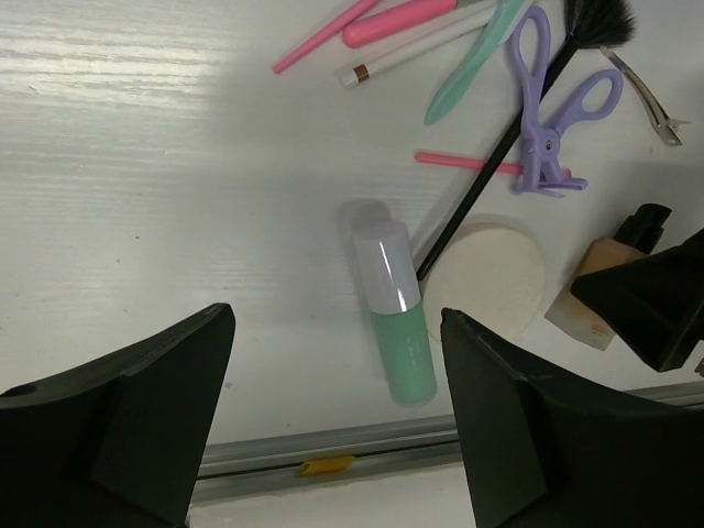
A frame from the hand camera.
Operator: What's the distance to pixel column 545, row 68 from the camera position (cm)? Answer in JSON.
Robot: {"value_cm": 23.5}
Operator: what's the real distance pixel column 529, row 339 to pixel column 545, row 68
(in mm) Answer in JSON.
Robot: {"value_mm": 181}
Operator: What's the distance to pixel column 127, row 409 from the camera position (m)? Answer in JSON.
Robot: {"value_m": 0.082}
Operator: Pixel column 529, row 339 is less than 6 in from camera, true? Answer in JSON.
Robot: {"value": false}
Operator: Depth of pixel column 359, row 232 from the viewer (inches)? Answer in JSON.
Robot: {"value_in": 9.5}
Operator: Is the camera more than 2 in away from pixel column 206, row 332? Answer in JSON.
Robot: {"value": true}
